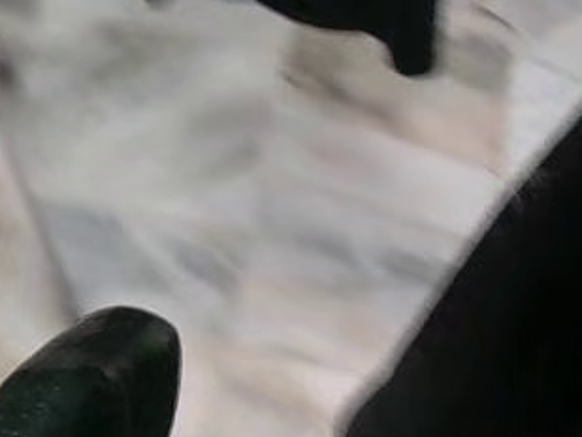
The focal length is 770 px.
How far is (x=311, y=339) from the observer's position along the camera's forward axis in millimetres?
812

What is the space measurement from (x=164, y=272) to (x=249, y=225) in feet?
0.361

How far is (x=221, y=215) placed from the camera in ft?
2.933

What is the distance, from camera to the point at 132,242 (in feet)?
2.868

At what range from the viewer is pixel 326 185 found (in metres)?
0.920

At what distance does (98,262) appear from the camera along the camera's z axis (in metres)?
0.860

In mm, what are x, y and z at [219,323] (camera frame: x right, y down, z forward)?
(-76, 114, 822)

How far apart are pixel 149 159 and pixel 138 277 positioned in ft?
0.529

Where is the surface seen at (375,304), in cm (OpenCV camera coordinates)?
(9.5, 9.6, 83.5)

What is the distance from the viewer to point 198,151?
94.7 cm

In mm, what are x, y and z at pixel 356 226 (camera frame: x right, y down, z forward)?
(78, 11, 889)

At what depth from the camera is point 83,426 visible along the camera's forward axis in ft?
0.221

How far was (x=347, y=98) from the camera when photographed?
3.285ft

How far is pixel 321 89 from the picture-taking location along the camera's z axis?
3.313ft
